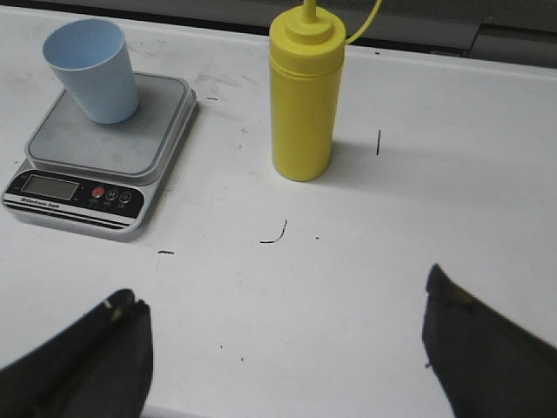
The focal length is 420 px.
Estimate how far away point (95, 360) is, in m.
0.088
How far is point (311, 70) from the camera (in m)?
0.331
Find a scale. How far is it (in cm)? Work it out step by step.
Position in the image: (90, 178)
Edges: (41, 122), (163, 179)
Span in the image = sqrt((163 - 41)^2 + (179 - 122)^2) = 135 px
Physical span: about 14.9 cm
Depth = focal length * physical span / span in the image = 420 * 14.9 / 135 = 46.4 cm
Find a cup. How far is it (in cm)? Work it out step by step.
Position in the image: (85, 51)
Edges: (67, 90), (126, 50)
Span in the image = sqrt((126 - 67)^2 + (90 - 50)^2) = 71 px
Physical span: about 7.1 cm
Depth = focal length * physical span / span in the image = 420 * 7.1 / 71 = 42.0 cm
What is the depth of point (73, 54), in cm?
42.2
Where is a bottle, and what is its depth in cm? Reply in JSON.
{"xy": [308, 35], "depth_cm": 31.9}
